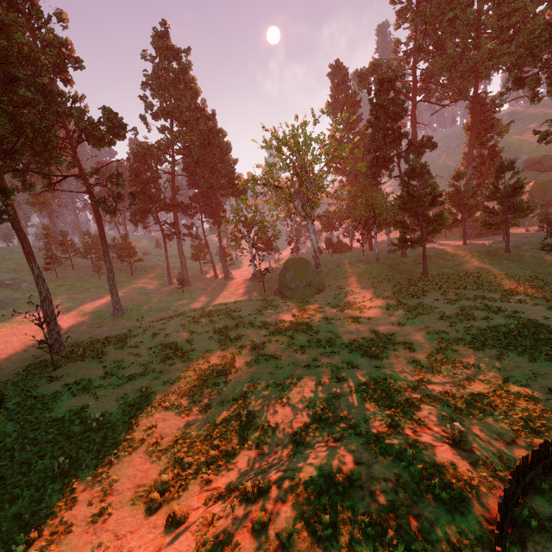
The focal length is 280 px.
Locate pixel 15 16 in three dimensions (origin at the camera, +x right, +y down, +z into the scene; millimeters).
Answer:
(-25954, -25868, 27547)

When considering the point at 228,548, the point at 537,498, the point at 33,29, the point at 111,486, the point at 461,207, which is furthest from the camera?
the point at 461,207

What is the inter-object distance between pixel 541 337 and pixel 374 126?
31.6 m

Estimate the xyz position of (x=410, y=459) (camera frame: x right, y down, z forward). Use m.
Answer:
(4.56, 6.24, 9.39)

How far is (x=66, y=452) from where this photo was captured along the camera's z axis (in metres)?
13.2

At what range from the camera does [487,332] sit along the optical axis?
66.4 feet

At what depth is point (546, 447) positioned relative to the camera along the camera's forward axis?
9.01m

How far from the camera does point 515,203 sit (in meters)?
31.6

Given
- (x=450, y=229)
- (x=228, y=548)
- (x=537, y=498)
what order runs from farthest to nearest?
1. (x=450, y=229)
2. (x=537, y=498)
3. (x=228, y=548)

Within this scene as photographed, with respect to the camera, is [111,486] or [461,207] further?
[461,207]

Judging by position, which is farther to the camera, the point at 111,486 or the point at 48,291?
the point at 48,291

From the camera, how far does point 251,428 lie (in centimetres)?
1337

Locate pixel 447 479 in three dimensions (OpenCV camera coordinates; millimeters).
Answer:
(5408, 6416, 8719)

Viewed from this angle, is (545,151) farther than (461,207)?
Yes

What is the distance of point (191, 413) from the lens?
15.1 m

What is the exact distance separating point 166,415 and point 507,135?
4224 inches

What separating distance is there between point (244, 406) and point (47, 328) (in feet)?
76.7

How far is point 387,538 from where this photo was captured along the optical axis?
275 inches

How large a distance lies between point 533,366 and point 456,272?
68.4 ft

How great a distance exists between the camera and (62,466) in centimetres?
1199

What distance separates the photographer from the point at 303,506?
7.91 meters

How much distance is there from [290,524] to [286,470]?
6.88 feet

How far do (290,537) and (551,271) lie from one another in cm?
3746
